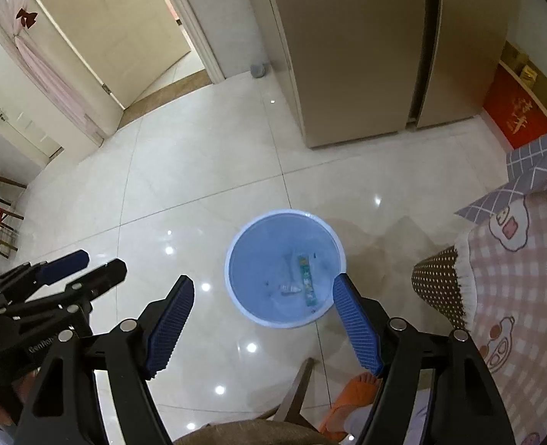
Depth to the blue bin located at (284, 268), please. No need to be exact. Tell me briefly.
Roughly 698 mm from the viewpoint.

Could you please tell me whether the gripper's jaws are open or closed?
Open

Please determine how far apart the spot at (354, 135) and the blue bin located at (284, 268) are. No need to be exact. Tell me briefly.
approx 532 mm

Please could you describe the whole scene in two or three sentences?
This is a view down onto a shiny, pale tiled floor indoors, with black gripper parts along the lower edge. A round light blue container with a couple of small items inside stands on the floor. A large metallic-looking cabinet or appliance is at the top, a patterned cloth hangs at the right, and a doorway is visible at the upper left.

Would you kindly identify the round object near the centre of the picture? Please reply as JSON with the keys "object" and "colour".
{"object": "round container", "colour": "light blue"}

